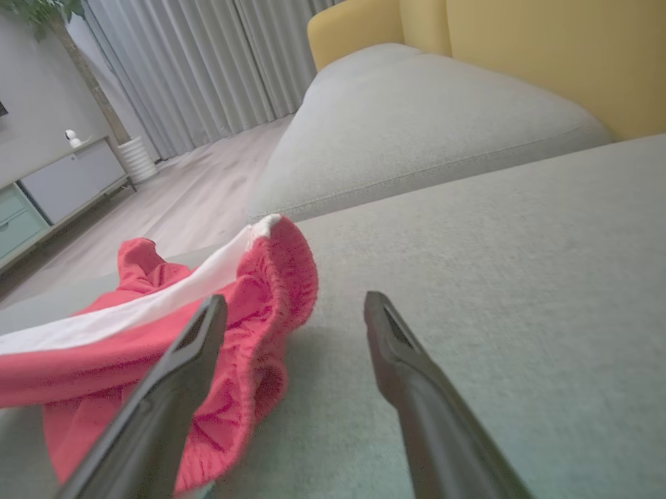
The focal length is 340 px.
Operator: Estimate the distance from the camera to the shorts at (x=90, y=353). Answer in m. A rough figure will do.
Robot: 0.16 meters.
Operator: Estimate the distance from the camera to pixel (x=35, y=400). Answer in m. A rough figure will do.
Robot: 0.17 meters.
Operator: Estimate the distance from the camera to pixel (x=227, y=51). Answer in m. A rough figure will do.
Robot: 3.29 meters.
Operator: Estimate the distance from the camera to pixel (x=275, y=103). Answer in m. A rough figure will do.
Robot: 3.52 meters.
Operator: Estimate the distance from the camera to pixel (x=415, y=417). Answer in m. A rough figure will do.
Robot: 0.07 meters.
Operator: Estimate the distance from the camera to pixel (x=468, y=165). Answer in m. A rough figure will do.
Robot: 0.50 meters.
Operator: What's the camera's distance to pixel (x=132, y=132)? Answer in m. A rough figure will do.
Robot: 3.32 meters.
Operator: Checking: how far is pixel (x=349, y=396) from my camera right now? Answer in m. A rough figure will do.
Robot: 0.16 meters.
